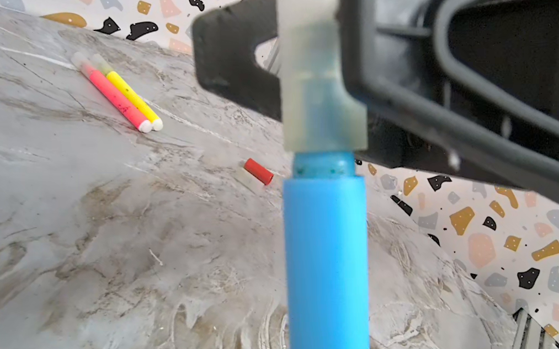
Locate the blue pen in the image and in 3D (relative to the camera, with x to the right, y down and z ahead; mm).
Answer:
[326,301], at (9, 21, 64)

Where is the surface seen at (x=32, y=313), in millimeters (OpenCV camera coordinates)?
(-151, 83, 256)

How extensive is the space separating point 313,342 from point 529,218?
27.65 inches

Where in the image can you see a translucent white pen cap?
(316, 26)

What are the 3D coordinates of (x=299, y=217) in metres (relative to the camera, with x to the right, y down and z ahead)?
(0.004, 0.007, 0.065)

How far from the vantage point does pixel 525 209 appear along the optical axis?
61.0cm

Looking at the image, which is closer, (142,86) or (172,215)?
(172,215)

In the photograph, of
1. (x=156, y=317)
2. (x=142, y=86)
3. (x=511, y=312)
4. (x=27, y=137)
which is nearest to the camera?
(x=156, y=317)

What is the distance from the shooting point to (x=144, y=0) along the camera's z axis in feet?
2.22

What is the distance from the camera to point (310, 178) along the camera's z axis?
65 mm

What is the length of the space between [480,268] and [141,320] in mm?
617

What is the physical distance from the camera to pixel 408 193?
0.74m

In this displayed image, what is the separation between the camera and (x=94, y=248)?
31.3cm

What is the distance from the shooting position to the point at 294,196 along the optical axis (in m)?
0.07

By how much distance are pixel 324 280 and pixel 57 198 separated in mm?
328

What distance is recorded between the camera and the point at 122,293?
294 mm

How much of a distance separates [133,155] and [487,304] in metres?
0.56

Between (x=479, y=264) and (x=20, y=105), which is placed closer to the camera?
(x=20, y=105)

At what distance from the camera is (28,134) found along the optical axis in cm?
37.9
